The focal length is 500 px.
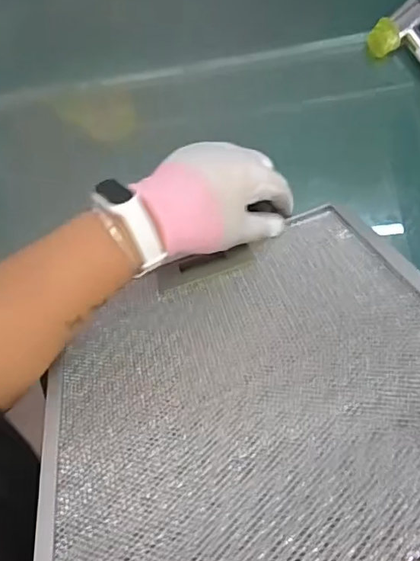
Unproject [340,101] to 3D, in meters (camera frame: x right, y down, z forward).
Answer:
(0.257, -0.332, 1.061)

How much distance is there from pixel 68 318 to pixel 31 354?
36mm

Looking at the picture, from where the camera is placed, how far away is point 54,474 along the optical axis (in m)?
0.30

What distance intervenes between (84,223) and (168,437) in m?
0.16

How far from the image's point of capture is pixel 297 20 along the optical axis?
3.459 feet

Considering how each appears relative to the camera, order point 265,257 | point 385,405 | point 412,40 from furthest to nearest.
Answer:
point 412,40
point 265,257
point 385,405

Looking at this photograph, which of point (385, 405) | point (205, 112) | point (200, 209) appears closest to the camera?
point (385, 405)

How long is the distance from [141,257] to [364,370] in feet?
0.58

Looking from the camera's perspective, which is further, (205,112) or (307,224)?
(205,112)

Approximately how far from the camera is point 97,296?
1.200ft

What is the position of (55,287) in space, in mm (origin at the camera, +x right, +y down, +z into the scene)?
(-108, 9, 355)

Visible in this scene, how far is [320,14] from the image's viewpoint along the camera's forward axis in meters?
1.03

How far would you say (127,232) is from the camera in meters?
0.37

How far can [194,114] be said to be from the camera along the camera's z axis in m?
1.19

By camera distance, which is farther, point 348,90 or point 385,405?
point 348,90

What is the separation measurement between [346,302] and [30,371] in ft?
0.76

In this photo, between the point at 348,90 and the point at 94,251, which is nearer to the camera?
the point at 94,251

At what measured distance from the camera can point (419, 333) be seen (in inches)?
11.97

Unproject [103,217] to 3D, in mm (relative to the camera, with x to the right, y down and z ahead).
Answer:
(-74, -39, 366)

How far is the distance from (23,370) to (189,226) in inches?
6.23

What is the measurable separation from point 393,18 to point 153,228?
0.30 meters

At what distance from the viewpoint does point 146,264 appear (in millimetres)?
380

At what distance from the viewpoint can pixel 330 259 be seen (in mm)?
408
